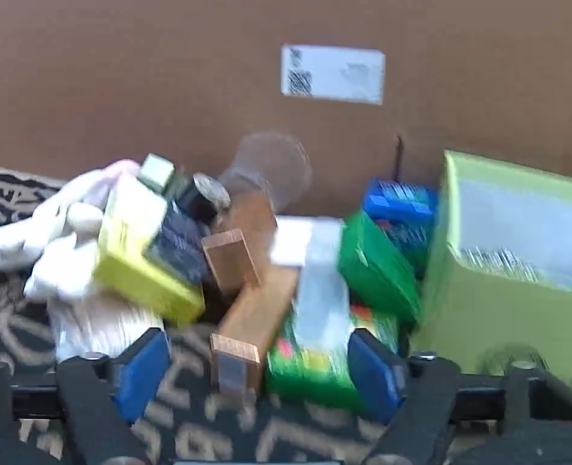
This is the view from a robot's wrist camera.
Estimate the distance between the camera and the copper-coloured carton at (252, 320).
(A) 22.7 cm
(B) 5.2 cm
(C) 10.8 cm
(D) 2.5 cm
A
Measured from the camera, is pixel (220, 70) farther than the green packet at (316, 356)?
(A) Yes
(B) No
A
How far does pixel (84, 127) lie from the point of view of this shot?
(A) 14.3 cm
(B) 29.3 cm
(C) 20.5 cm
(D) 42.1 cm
D
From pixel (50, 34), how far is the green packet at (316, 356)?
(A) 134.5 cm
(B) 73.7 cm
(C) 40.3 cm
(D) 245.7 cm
C
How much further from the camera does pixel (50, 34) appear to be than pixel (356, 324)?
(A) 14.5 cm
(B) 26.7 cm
A
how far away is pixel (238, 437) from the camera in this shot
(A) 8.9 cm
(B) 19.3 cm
B
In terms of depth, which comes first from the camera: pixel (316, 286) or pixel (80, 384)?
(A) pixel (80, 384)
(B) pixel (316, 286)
A
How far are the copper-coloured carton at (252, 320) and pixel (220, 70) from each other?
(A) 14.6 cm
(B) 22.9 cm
B
